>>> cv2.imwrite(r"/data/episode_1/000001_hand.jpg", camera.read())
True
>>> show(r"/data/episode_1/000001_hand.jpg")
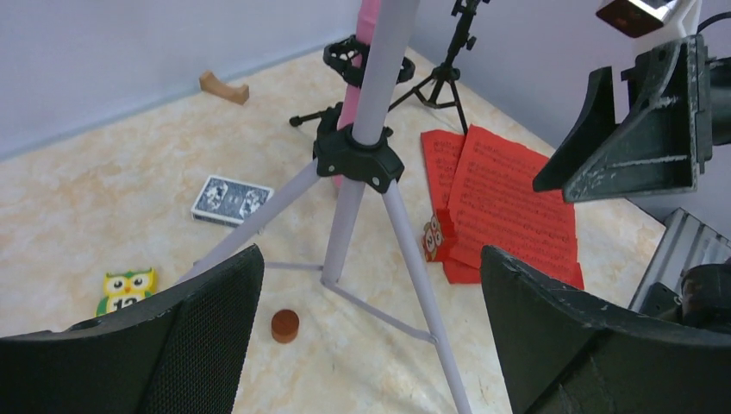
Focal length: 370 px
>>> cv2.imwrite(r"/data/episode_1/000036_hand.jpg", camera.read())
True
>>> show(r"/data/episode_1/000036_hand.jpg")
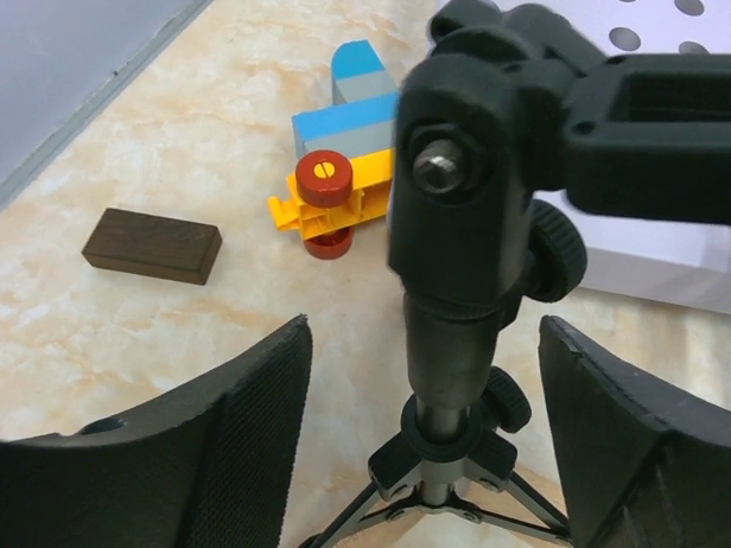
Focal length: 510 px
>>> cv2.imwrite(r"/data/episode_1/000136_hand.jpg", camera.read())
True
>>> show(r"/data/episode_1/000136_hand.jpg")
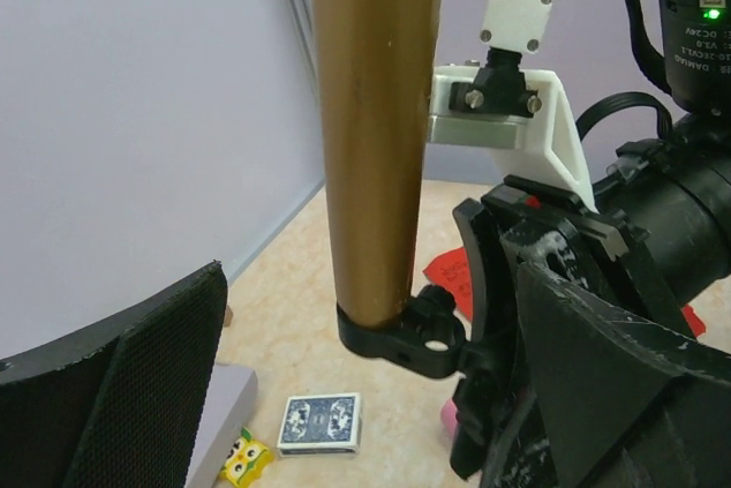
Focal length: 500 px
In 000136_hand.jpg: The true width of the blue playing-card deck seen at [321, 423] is 6.4 centimetres.
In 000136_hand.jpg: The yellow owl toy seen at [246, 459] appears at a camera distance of 54.0 centimetres.
